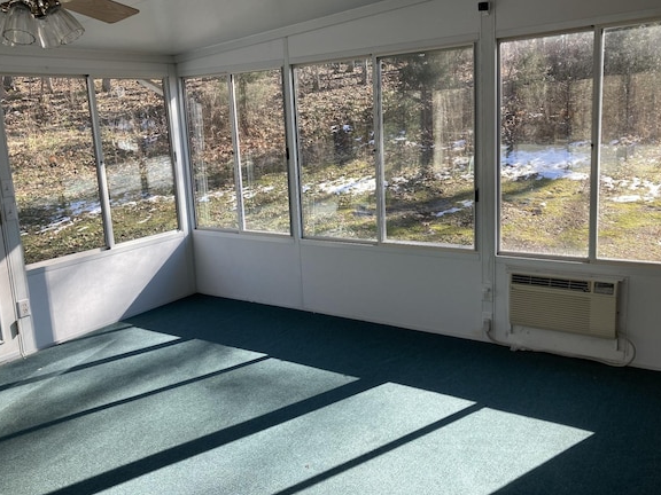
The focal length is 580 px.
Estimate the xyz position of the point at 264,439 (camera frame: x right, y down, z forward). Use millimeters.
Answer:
(-348, 1013, 3074)

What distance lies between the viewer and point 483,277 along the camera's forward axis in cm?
414

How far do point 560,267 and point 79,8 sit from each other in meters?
3.13

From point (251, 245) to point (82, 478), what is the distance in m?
2.91

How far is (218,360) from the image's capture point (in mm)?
4162

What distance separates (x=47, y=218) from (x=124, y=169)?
86 centimetres

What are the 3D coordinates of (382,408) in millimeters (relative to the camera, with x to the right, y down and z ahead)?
(298, 922, 3338)

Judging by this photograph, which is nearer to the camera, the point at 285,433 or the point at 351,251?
the point at 285,433

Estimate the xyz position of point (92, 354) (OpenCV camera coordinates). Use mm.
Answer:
(-1819, 819, 4429)

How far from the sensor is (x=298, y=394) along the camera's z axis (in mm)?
3556

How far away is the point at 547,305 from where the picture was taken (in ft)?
12.6

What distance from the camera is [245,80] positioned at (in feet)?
17.1

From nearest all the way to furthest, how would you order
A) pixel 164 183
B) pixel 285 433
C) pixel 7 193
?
pixel 285 433, pixel 7 193, pixel 164 183

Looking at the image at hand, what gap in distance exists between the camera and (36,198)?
15.1ft

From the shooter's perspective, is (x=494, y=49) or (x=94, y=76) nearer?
(x=494, y=49)

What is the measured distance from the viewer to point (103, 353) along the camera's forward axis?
4.43 meters

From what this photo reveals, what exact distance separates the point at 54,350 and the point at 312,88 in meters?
2.96

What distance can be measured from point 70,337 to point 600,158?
4.23 metres

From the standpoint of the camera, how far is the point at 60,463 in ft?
9.77

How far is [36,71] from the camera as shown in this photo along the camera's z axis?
451 centimetres

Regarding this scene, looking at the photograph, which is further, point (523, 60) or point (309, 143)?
point (309, 143)

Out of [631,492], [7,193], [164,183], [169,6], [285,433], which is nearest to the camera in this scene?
[631,492]

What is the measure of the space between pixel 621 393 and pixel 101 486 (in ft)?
9.21
